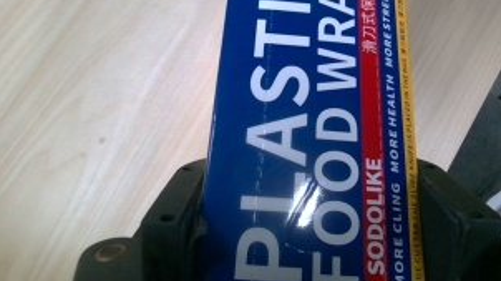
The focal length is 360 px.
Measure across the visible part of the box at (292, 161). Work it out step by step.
True size ≈ 5.2 cm
Endpoints: (208, 161), (415, 161)
Size in pixels = 415 - 208 = 207 px
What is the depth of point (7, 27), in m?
0.225
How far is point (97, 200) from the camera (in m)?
0.236
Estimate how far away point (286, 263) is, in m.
0.082
